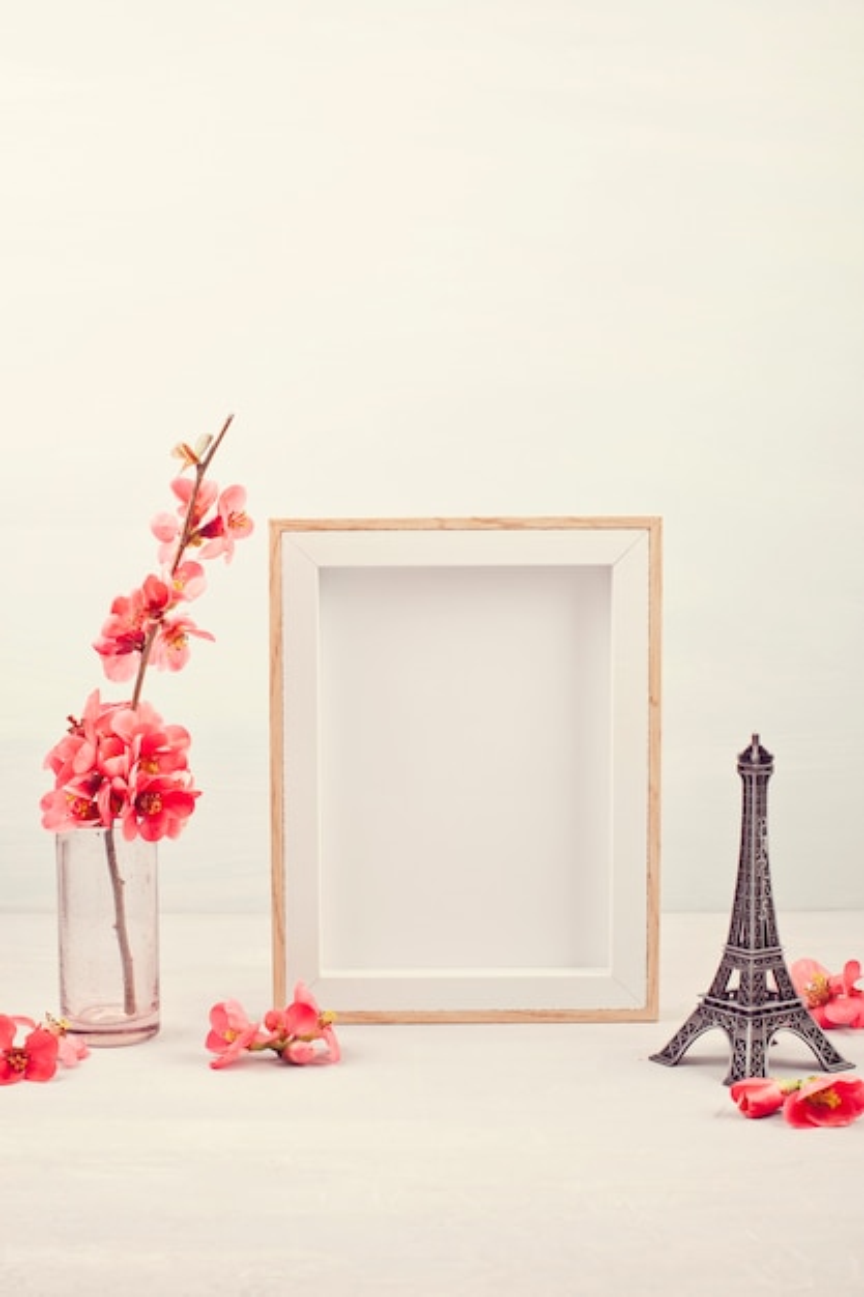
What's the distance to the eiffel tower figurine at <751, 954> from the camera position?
110.1 centimeters
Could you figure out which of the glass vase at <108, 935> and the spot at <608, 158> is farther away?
The spot at <608, 158>
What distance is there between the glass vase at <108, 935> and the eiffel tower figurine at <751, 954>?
26.5 centimeters
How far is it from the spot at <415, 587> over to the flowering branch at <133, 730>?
13.6 centimeters
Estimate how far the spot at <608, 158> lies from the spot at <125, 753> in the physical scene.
45.8 centimeters
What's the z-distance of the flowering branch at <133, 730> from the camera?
114.2 centimeters
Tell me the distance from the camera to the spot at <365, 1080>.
109.5 centimeters
